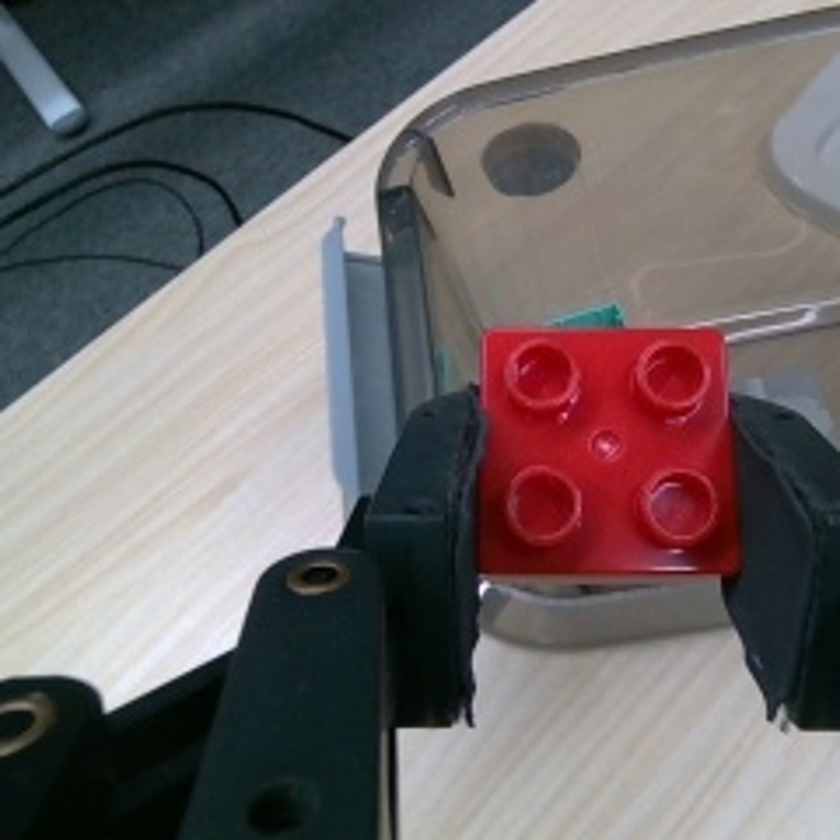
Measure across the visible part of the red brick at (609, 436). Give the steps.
Physical span ≈ 3.1 cm
Opposite edges: (609, 330), (609, 575)
Span in the image = 575 − 330 = 245 px
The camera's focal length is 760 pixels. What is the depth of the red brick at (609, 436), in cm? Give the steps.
Depth = focal length × physical span / span in the image = 760 × 3.1 / 245 = 9.6 cm
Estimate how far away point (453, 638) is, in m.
0.077
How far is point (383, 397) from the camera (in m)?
0.187
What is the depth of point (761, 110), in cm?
25.0
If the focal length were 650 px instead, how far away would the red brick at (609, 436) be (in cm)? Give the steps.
Depth = focal length × physical span / span in the image = 650 × 3.1 / 245 = 8.2 cm
